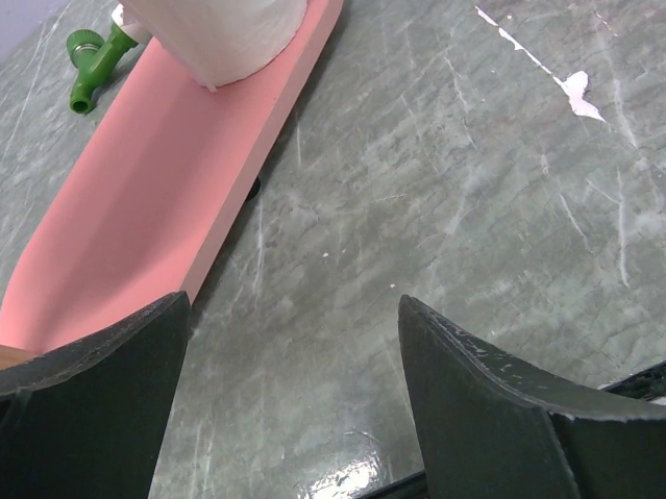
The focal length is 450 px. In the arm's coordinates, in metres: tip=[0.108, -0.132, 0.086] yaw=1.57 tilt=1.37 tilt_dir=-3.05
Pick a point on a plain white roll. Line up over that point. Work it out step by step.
Plain white roll: at (224, 35)
Where the gripper would land: (371, 359)
Error right in the image: about -0.066 m
Error up in the image: about 0.197 m
Image right, in the arm's axes = (cos(yaw), sin(yaw)) = (cos(1.57), sin(1.57)) = (0.001, 1.000)
Image up, in the arm's axes = (-sin(yaw), cos(yaw)) = (-1.000, 0.001)
Move = error right * image right + error up * image up = -0.066 * (0.001, 1.000) + 0.197 * (-1.000, 0.001) = (-0.197, -0.066) m
Target = tip + move = (0.108, -0.132) + (-0.197, -0.066) = (-0.089, -0.198) m
Length of the move = sqrt((-0.197)^2 + (-0.066)^2) = 0.208 m
Lined up before moving (within 0.02 m)? 0.208 >= 0.02, so no
